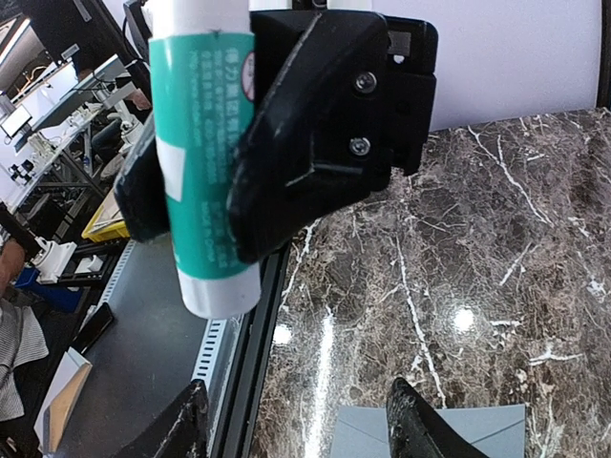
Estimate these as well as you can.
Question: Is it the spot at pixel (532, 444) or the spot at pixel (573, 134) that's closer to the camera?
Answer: the spot at pixel (532, 444)

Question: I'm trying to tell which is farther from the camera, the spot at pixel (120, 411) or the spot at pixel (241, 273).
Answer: the spot at pixel (120, 411)

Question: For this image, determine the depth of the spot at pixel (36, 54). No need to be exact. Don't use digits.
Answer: three thousand one hundred eighty millimetres

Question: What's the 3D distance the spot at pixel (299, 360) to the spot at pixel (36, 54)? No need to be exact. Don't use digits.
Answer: five thousand three hundred forty-six millimetres

